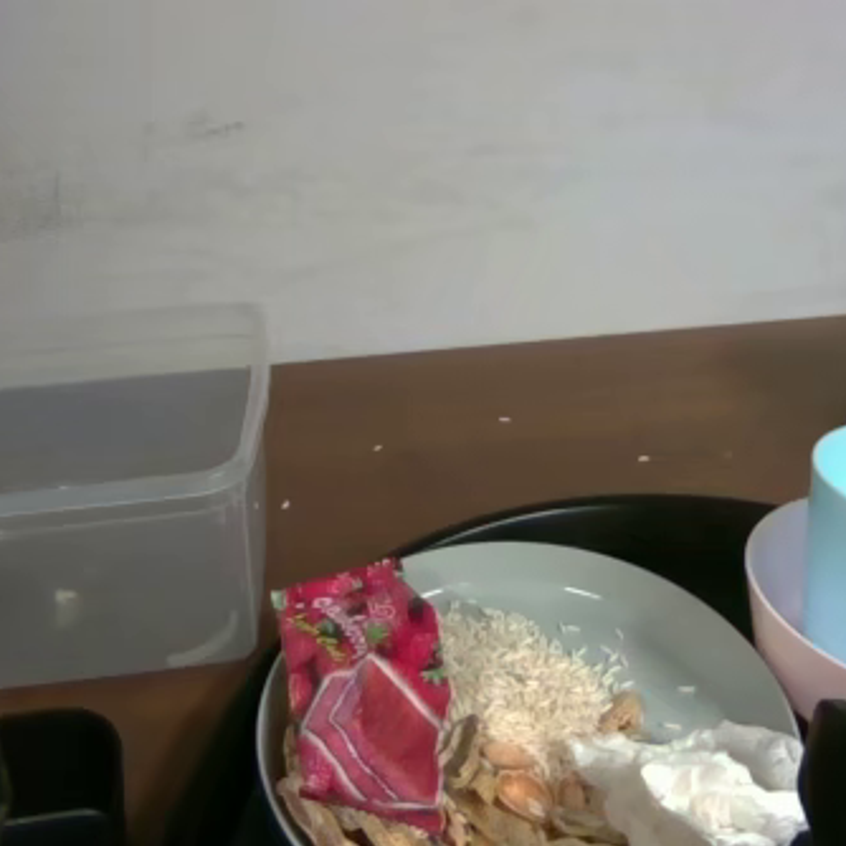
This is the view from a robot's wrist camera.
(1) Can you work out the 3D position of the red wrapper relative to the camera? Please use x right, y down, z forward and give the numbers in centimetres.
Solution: (-1.7, 6.2, 28.9)
